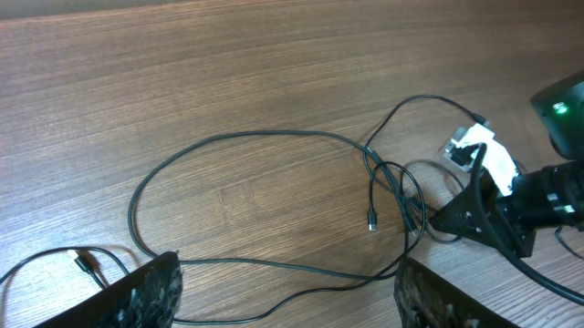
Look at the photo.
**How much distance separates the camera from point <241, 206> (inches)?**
13.8

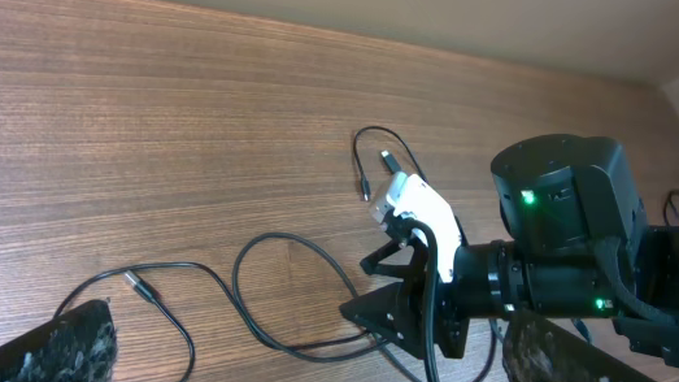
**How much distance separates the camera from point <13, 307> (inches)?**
11.4

